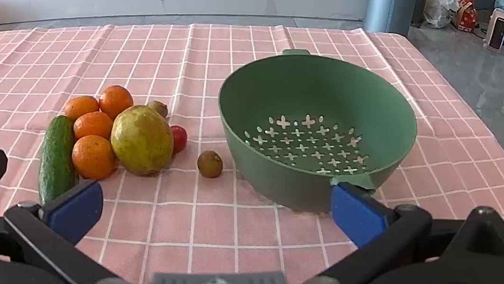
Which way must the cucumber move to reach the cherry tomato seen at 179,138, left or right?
right
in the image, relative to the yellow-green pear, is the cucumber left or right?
left
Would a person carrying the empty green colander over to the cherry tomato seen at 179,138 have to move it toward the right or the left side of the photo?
left
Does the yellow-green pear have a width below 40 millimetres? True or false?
false
